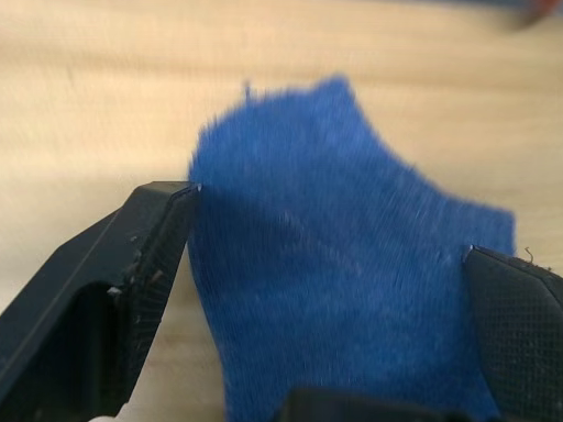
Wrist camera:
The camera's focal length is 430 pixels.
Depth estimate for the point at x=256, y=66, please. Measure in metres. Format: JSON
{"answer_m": 0.126}
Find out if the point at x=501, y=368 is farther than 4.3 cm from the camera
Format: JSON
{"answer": true}
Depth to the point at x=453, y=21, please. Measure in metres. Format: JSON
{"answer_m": 0.140}
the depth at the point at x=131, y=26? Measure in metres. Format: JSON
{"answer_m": 0.129}
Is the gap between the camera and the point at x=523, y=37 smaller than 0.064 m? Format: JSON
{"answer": false}
